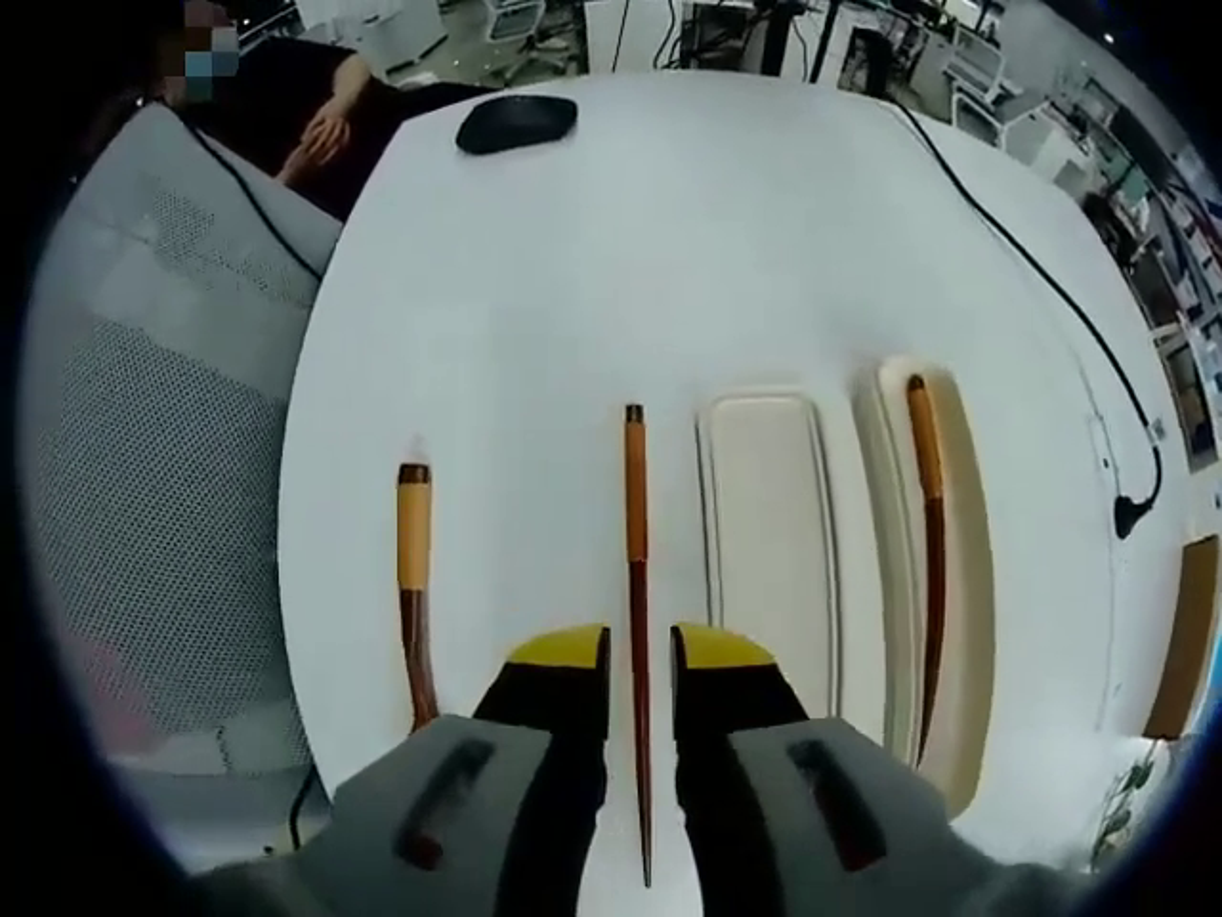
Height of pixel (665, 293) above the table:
0 cm
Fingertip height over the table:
2 cm
